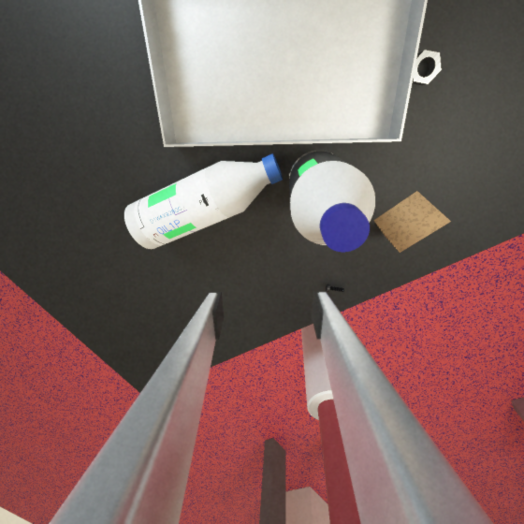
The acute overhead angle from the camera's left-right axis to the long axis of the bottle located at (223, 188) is 24°.
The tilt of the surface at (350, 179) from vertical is 30°.
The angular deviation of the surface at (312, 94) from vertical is 90°.
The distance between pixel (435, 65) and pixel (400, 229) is 0.17 m.
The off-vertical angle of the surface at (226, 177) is 52°.
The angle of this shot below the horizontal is 63°.
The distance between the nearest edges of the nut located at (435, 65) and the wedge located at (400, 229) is 0.11 m.
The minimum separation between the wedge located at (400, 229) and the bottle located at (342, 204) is 0.06 m.
